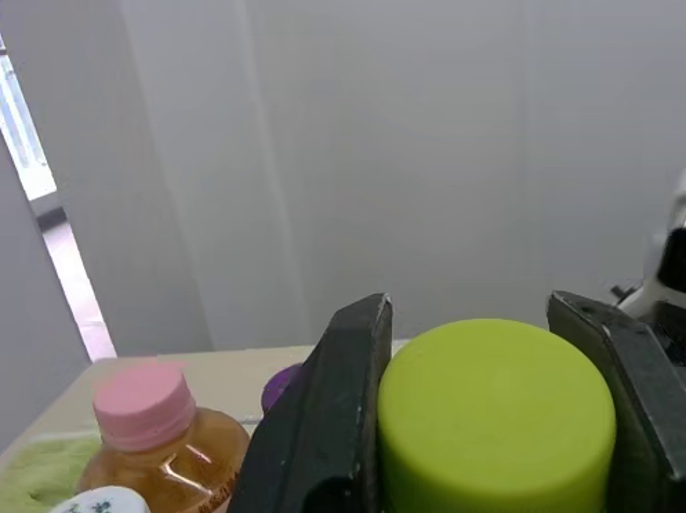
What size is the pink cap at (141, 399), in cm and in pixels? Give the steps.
Actual size ≈ 2.9 cm
Endpoints: (131, 369), (157, 445)
Size in the image = √((157 − 131)² + (445 − 369)²) = 80 px
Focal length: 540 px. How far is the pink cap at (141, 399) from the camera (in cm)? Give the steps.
Depth = focal length × actual size ÷ size in the image = 540 × 2.9 ÷ 80 = 19.6 cm
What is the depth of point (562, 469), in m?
0.063
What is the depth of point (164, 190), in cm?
82.7
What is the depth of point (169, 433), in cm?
19.5
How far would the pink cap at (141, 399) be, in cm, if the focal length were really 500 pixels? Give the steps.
Depth = focal length × actual size ÷ size in the image = 500 × 2.9 ÷ 80 = 18.1 cm
